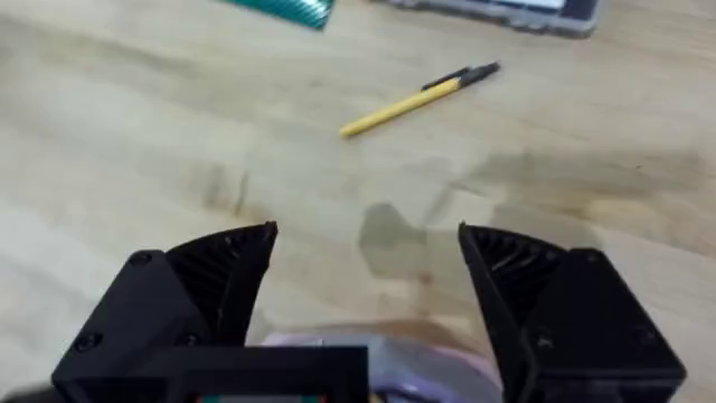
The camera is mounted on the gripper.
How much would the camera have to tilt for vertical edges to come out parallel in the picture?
72°
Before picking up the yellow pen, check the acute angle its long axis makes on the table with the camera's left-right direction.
20°
